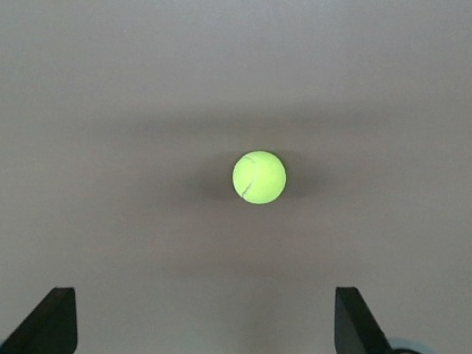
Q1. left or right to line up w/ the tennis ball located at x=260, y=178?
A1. Right, no doubt.

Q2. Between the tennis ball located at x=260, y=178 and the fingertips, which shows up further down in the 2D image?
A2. In the 2D image, the fingertips appear further down.

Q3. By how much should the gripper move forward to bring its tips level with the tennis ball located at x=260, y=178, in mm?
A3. About 344mm.

